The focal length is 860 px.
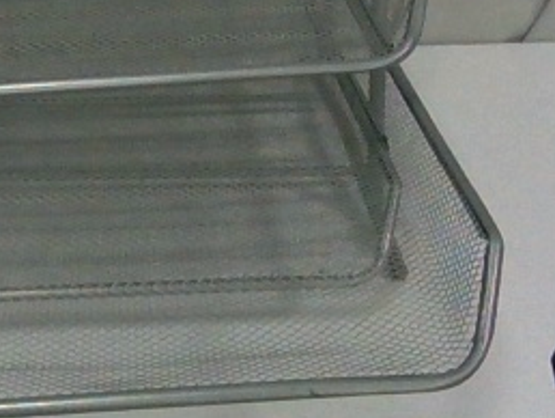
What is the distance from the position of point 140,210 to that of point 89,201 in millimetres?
35

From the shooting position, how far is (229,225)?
0.551 m

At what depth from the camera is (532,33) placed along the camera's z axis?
782mm

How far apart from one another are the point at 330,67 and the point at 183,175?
0.775 feet

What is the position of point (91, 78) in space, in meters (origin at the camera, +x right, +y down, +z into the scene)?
(-0.080, -0.056, 0.362)

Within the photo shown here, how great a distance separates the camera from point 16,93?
359 millimetres

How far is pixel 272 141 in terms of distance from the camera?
626mm

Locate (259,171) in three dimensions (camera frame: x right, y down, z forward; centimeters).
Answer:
(-1.4, -2.6, 59.5)

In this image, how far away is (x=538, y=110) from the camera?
2.301ft

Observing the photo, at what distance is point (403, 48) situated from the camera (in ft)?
1.224

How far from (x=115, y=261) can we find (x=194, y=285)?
0.051m

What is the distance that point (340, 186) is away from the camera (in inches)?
23.07

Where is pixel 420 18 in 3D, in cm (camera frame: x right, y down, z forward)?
(6.0, -8.2, 37.6)

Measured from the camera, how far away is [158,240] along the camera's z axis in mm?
532

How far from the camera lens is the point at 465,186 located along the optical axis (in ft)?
1.115
